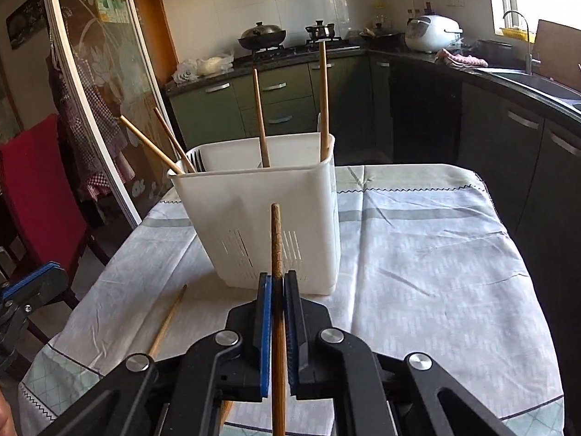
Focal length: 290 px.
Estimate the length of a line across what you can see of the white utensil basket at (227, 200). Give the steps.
True size ≈ 14.6 cm
Edge pixels: (250, 138), (258, 280)
Size in the image = sqrt((258 - 250)^2 + (280 - 138)^2) = 142 px
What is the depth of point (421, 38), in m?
1.105
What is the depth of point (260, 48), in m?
1.647
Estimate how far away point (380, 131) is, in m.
1.723
